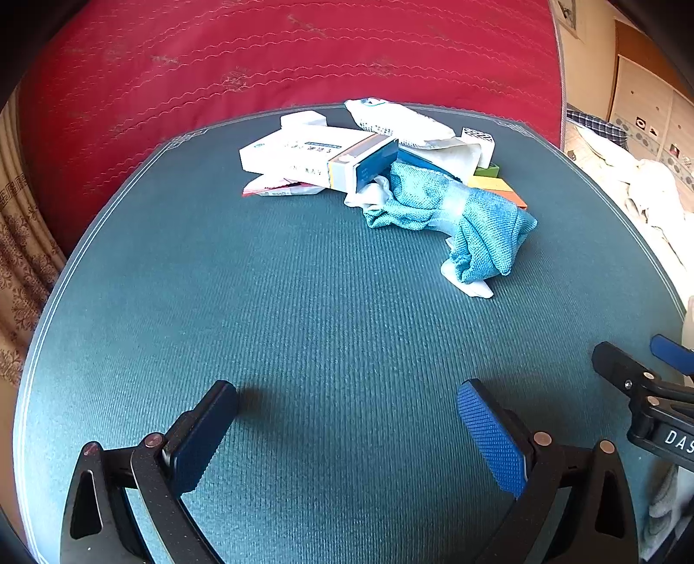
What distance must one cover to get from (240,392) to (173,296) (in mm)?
81

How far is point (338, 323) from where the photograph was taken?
0.12 m

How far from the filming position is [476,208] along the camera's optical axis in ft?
0.39

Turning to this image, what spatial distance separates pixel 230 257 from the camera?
0.15 m

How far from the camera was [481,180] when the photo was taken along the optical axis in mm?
154

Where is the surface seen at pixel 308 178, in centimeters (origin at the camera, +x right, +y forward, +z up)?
(-2.3, 14.8, 7.5)

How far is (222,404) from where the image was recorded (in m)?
0.09

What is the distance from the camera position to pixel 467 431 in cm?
9.3

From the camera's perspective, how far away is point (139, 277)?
0.495ft

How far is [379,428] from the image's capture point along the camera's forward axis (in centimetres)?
9.6

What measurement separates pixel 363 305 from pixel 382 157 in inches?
3.74

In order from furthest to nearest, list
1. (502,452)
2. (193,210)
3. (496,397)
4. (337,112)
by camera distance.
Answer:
(337,112) → (193,210) → (496,397) → (502,452)

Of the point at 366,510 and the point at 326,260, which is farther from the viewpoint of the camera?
the point at 326,260

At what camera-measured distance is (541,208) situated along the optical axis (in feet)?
0.63

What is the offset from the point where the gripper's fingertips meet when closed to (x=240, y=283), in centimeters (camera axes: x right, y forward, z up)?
(-6.0, 1.1, 4.6)

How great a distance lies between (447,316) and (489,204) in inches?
2.52

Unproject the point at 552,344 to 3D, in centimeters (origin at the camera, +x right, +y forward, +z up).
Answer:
(11.2, 11.3, -2.2)

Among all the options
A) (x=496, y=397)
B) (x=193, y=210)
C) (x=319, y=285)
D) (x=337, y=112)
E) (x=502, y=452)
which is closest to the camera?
(x=502, y=452)

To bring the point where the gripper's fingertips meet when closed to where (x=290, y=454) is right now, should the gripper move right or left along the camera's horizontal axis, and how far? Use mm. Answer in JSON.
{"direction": "left", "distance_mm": 22}

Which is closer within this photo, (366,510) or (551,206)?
(366,510)

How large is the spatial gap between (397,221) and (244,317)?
0.333 ft

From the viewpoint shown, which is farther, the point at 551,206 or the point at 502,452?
the point at 551,206

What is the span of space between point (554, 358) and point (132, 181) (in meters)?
0.49

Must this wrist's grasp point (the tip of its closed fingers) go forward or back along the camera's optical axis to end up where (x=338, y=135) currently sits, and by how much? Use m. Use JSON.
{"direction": "forward", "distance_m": 0.027}

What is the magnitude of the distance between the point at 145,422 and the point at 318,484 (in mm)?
89

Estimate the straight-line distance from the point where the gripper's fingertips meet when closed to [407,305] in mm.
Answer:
45

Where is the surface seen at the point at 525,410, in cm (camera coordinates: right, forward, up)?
(8.1, 9.4, -4.9)
